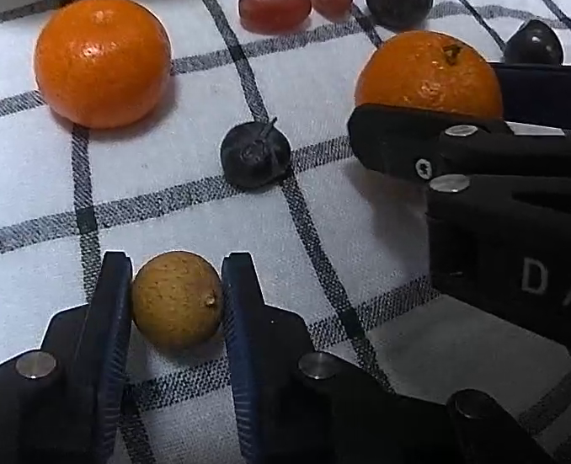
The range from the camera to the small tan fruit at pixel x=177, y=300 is 10.8 cm.
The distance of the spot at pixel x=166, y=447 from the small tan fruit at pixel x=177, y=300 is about 4.1 cm.
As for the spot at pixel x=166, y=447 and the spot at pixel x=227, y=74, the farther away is the spot at pixel x=227, y=74.
